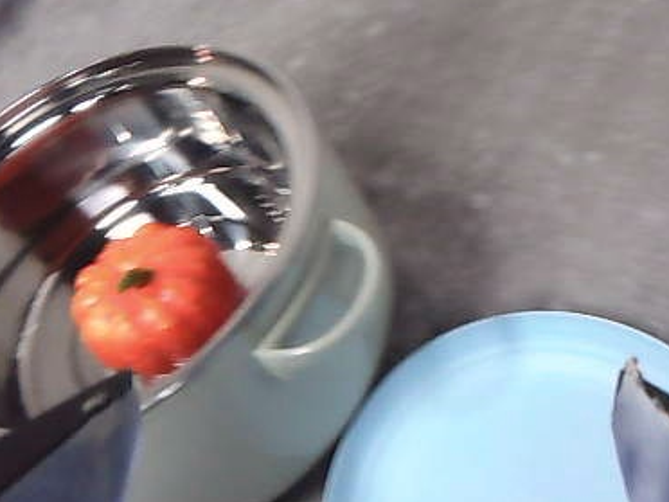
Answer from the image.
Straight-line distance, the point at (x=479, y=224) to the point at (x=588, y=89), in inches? Roughly 4.6 inches.
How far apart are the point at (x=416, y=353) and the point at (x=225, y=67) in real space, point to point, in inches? Around 7.1 inches, point to point.
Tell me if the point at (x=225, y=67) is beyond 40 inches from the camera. No
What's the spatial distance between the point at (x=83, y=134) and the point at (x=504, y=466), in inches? Close to 11.4 inches.
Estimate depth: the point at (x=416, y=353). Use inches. Roughly 16.3 inches from the viewpoint.
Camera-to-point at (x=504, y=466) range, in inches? The camera is 15.4 inches from the point at (x=504, y=466).
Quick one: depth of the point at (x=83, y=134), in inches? Somewhere near 18.3 inches.
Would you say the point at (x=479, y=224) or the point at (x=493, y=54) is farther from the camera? The point at (x=493, y=54) is the farther one.
